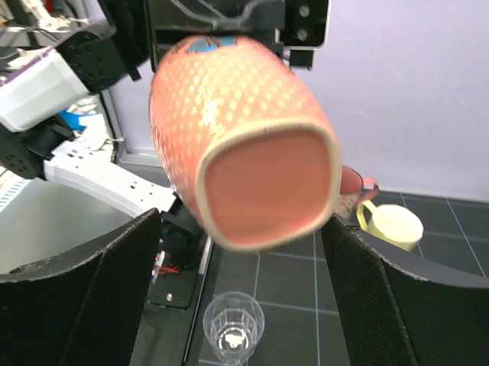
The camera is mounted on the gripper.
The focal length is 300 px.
Which would a lidar pulse from the camera bounce back from later: the pink mug at pixel x=245, y=140 or the pale yellow mug at pixel x=393, y=223?
=> The pale yellow mug.
If the pink mug at pixel x=245, y=140 drifted to the right in the image, would it gain clearance from the pale yellow mug at pixel x=393, y=223?
=> No.
If objects in the photo were listed from top to bottom, which of the pink mug at pixel x=245, y=140 or the pale yellow mug at pixel x=393, y=223 would come earlier?
=> The pink mug.
Would shifting the pink mug at pixel x=245, y=140 to the right, in the camera's view, reduce its clearance from the pale yellow mug at pixel x=393, y=223?
=> Yes.
